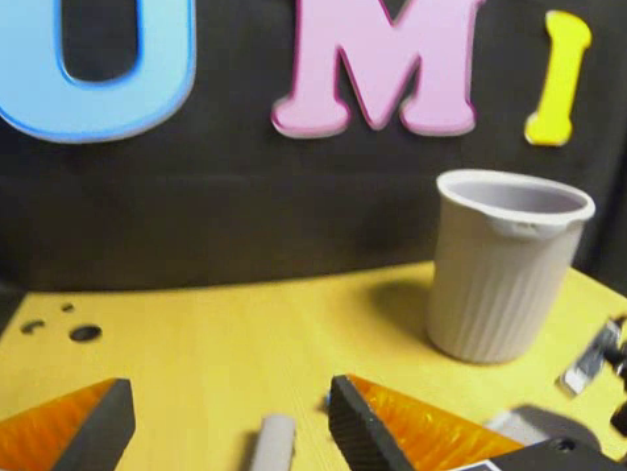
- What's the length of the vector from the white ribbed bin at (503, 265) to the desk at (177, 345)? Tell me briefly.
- It's about 43.9cm.
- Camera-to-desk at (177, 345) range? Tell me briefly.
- The desk at (177, 345) sits about 54.6cm away.
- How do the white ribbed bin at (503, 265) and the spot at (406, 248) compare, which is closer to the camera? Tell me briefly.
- Pretty sure it's the white ribbed bin at (503, 265).
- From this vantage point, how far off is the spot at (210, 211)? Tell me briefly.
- Roughly 55.1cm.
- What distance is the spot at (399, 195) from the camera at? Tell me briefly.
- It's about 65.3cm away.
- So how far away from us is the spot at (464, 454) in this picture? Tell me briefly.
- Roughly 9.4cm from the viewpoint.
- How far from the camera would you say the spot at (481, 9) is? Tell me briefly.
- About 53.6cm from the camera.
